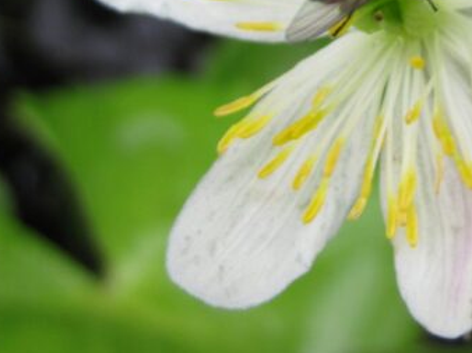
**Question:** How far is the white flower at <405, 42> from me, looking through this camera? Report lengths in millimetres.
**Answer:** 88 millimetres from the camera.

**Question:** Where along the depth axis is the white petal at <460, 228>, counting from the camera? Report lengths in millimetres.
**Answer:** I'd say 84 millimetres.

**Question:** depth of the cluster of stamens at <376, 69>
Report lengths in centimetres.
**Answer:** 8.8 centimetres from the camera.

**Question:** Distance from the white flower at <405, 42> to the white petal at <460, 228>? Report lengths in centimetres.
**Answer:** I get 0.9 centimetres.

